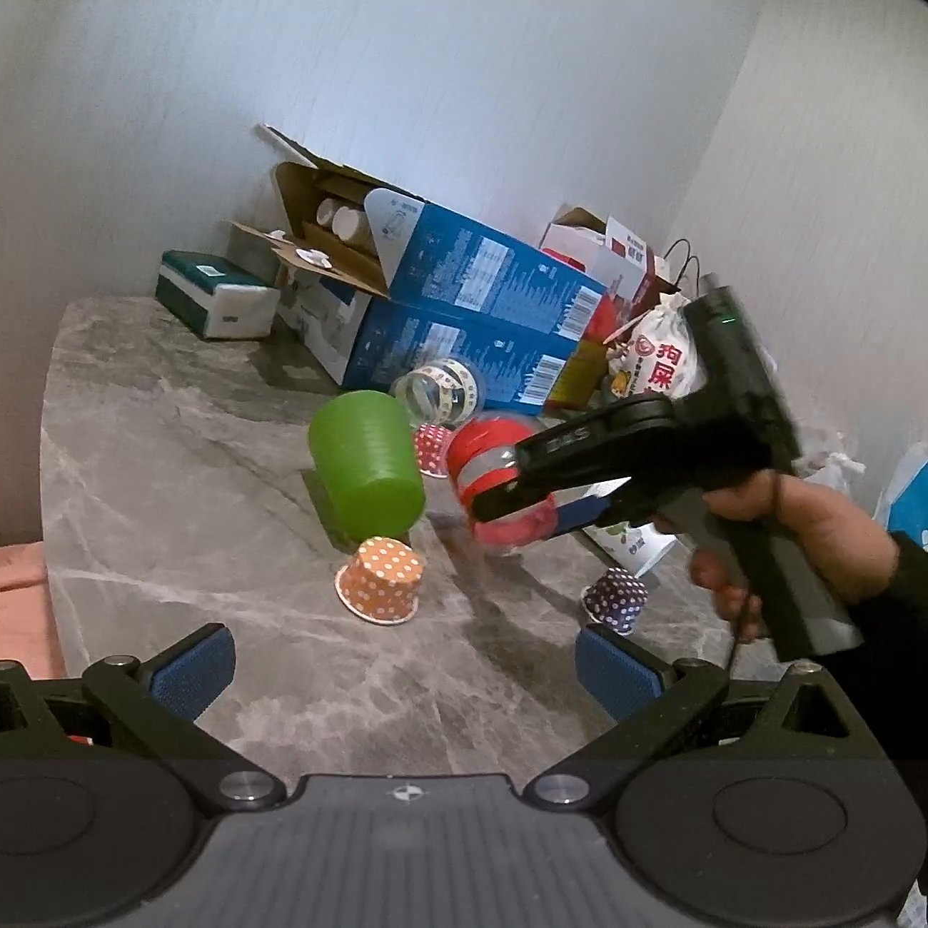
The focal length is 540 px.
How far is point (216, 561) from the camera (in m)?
0.275
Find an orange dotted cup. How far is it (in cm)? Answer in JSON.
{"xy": [376, 584], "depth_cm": 27.6}
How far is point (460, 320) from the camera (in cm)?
52.4
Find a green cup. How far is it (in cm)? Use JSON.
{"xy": [360, 442], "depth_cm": 31.7}
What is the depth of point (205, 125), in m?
0.464
